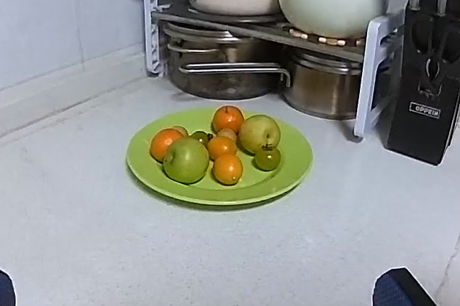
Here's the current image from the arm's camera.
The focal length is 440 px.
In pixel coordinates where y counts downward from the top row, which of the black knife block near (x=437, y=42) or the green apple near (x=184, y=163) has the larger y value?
The green apple.
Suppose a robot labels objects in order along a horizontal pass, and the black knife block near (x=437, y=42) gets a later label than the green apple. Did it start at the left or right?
Left.
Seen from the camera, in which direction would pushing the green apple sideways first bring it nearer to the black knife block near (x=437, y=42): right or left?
Right.
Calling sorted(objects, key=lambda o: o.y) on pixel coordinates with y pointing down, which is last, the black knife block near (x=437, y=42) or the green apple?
The green apple.
